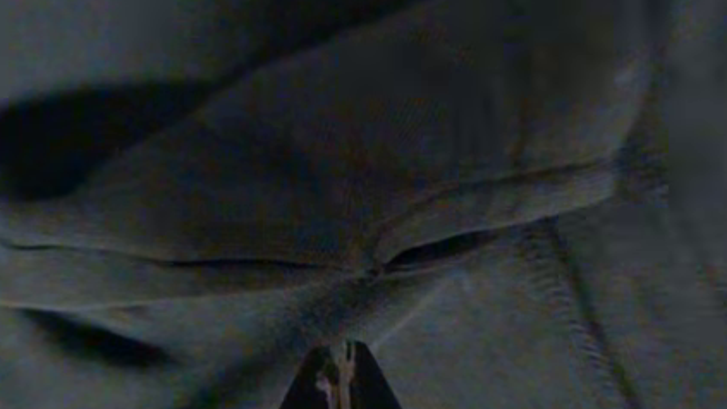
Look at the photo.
the point at 397,153 camera distance ... 121 mm
depth reading for the point at 179,54 ... 121 mm
sensor-to-point at 277,42 distance ... 120 mm
viewer distance to the point at 291,165 ... 124 mm
range to the point at 564,133 ... 120 mm
